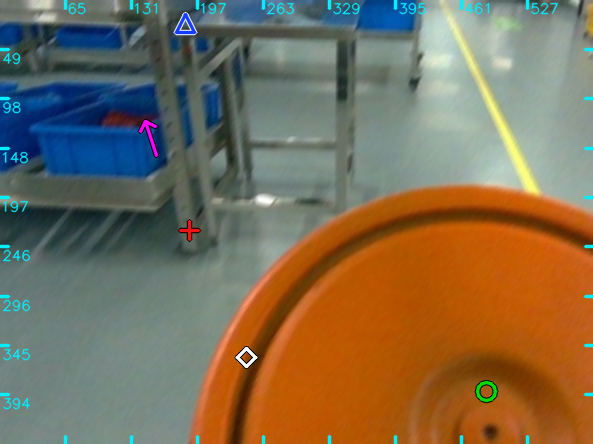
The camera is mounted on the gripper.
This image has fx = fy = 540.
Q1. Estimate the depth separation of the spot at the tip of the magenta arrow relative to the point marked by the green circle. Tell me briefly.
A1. That's about 194 cm.

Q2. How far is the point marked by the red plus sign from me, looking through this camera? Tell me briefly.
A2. Around 193 cm.

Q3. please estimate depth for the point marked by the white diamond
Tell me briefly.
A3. Close to 10 cm.

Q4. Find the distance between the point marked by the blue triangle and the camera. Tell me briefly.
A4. The point marked by the blue triangle sits about 166 cm away.

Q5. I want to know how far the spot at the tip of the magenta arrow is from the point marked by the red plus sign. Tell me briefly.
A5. I'd say 45 cm.

